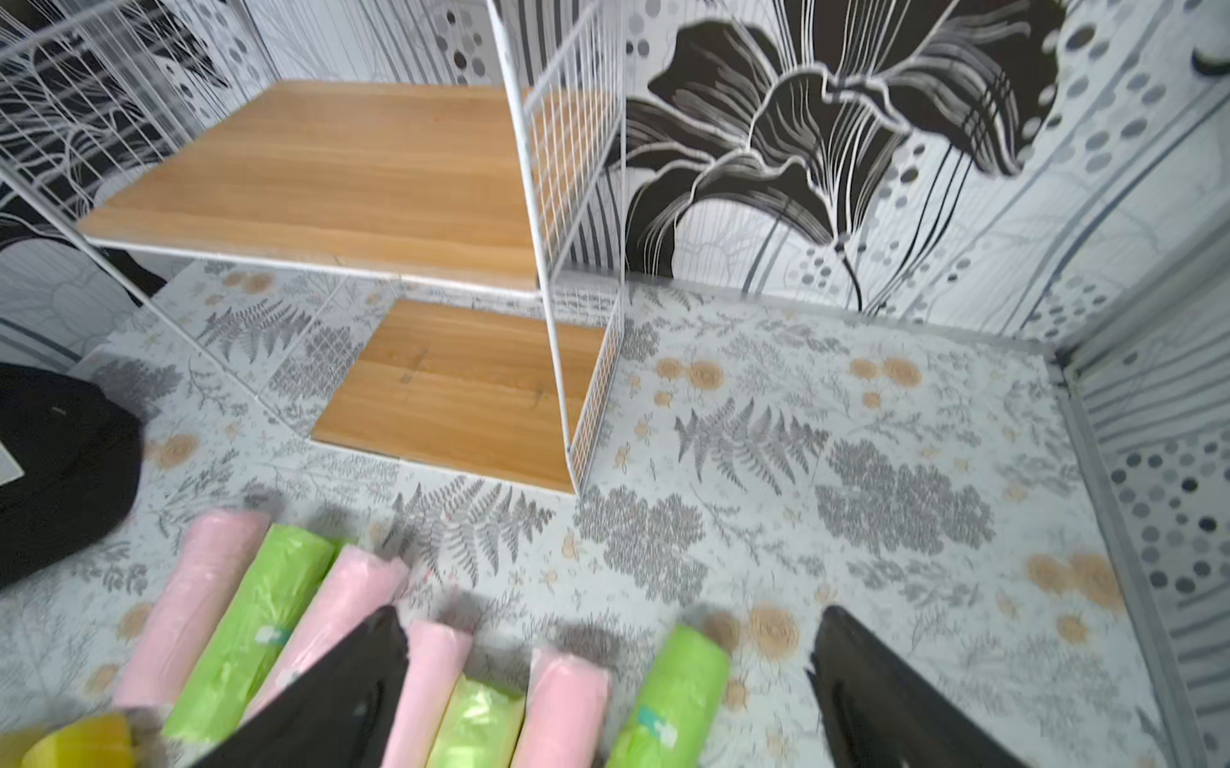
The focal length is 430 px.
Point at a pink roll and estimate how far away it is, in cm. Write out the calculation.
Location: (565, 704)
Opposite edges: (527, 708), (603, 723)
Apparent size = √((603 - 527)² + (723 - 708)²) = 77 px
Real size ≈ 5.3 cm
Distance from the camera = focal length × real size / apparent size = 430 × 5.3 / 77 = 29.6 cm
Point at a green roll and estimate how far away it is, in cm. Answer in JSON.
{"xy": [671, 692], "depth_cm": 29.5}
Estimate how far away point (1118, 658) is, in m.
0.330
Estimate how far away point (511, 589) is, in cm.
37.3
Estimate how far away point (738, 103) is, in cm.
41.8
